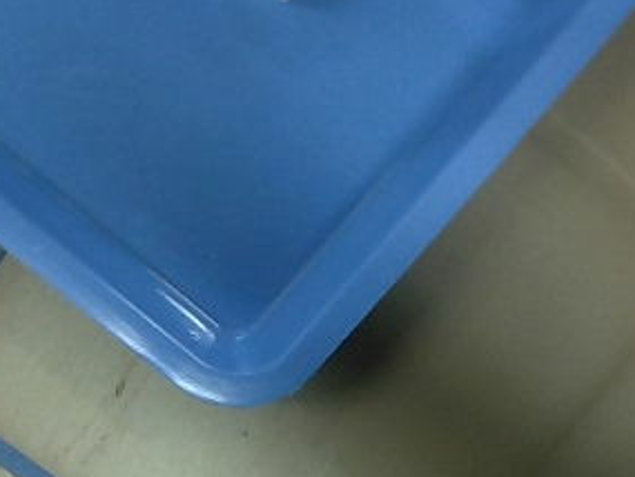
hey which is further back, the surface at x=397, y=268 or the surface at x=315, y=466
[1] the surface at x=397, y=268
[2] the surface at x=315, y=466
=> [2]
Which one is less deep in the scene, the surface at x=411, y=7 or the surface at x=469, y=148?
[1] the surface at x=469, y=148
[2] the surface at x=411, y=7
=> [1]
If I'm looking through this camera, how far away is the surface at x=25, y=150?
[1] 2.991 meters
[2] 1.549 meters
[3] 0.803 meters
[4] 0.416 meters
=> [4]
distance from camera to the surface at x=337, y=375?
[1] 0.237 meters
[2] 0.796 meters
[3] 0.435 meters
=> [3]
In this image, is the surface at x=538, y=21 over 0.2 meters away from the camera?
[1] Yes
[2] No
=> [1]
